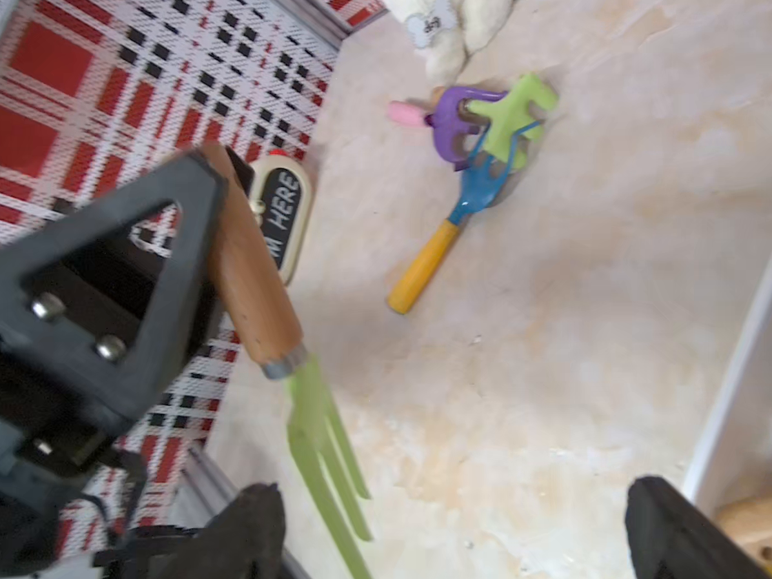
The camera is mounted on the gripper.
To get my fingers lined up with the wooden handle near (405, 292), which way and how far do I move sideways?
48mm left
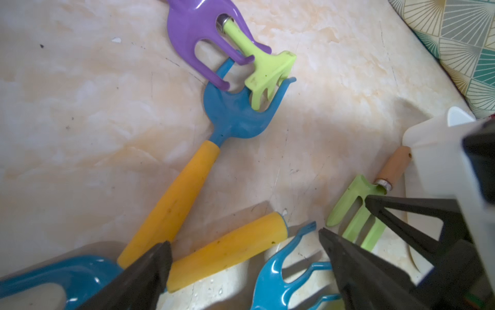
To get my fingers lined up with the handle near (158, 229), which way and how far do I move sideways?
65mm left
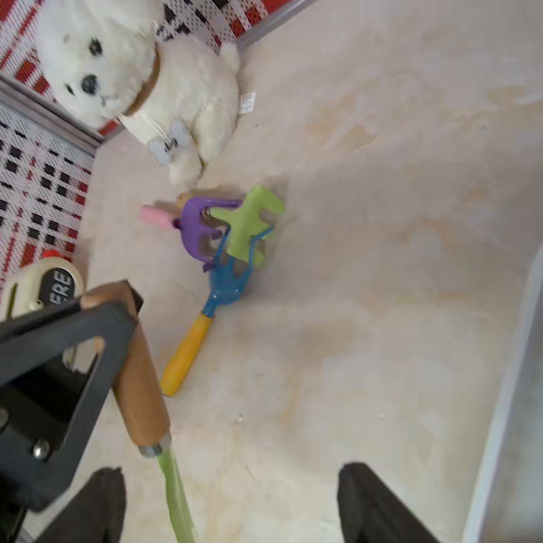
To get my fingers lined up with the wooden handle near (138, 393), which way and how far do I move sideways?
43mm left
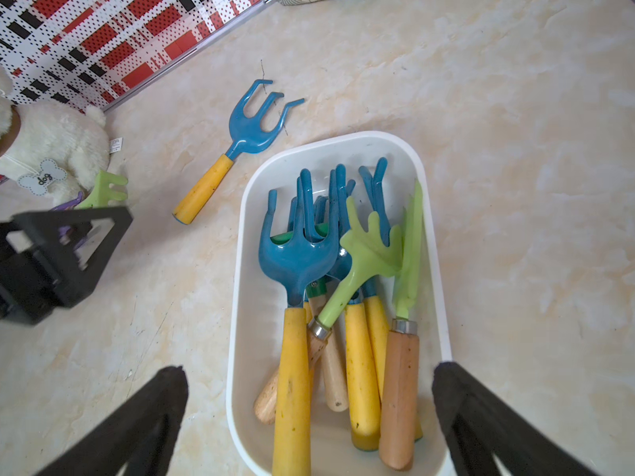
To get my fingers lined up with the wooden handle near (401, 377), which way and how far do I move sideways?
65mm right
